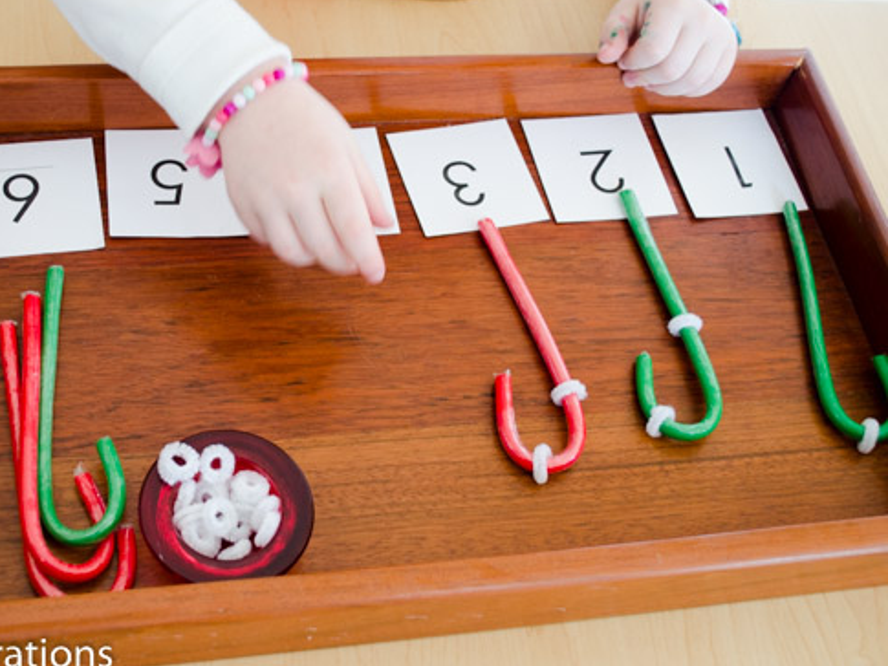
The distance between the lens and the beaded bracelet @ (237,103) is 68.8 centimeters.
In this image, the depth of the red bowl @ (257,557) is roughly 64.1 centimeters.
Seen from the camera, the spot at (163,64) lies at a depth of 69.8 centimeters.
